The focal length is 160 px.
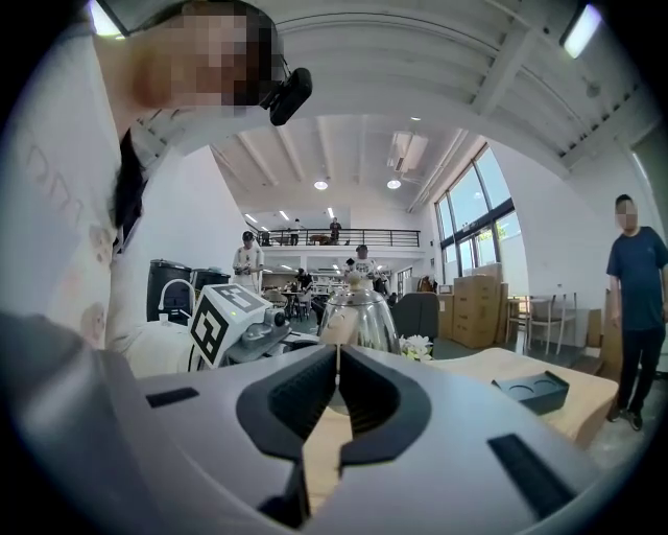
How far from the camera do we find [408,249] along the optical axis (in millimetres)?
6237

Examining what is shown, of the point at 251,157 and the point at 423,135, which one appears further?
the point at 251,157

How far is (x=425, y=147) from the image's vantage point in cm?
382.0

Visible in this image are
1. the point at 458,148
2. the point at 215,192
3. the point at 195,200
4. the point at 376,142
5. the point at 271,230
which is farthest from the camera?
the point at 271,230

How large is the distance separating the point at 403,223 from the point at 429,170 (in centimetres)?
236.4

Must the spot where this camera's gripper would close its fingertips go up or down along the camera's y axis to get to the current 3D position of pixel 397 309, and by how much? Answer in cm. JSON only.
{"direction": "down", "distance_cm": 31.6}

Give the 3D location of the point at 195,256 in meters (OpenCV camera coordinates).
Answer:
(-2.441, -0.168, 2.188)

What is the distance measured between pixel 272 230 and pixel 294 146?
12.387 feet

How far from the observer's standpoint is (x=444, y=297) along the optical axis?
8.375 feet

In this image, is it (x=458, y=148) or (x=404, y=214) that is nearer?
(x=458, y=148)

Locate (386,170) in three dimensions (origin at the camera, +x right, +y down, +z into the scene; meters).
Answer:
(1.886, -3.580, 5.227)

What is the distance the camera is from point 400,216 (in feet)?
20.912

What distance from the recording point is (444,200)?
498.8 centimetres

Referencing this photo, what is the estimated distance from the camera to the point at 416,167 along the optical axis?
4.692m

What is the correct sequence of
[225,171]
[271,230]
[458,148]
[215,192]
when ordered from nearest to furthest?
1. [215,192]
2. [458,148]
3. [225,171]
4. [271,230]

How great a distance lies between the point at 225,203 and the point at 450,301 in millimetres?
5067

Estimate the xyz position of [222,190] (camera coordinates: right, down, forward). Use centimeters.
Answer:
(-256.1, -170.3, 289.2)

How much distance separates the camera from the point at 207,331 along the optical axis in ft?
0.368

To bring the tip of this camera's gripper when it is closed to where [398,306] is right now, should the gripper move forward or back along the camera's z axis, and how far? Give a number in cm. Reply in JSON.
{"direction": "forward", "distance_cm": 114.7}

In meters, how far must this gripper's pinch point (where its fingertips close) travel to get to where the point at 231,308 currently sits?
0.090

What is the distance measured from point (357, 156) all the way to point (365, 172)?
873 mm

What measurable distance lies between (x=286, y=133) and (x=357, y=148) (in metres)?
2.308

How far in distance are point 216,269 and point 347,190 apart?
18.317ft

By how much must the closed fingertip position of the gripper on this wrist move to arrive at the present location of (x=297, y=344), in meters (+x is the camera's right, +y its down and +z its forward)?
(-0.038, 0.039, 0.064)

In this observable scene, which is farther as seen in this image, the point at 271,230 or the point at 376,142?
the point at 271,230

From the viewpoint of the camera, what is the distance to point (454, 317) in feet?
7.514

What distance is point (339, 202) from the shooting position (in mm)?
6291
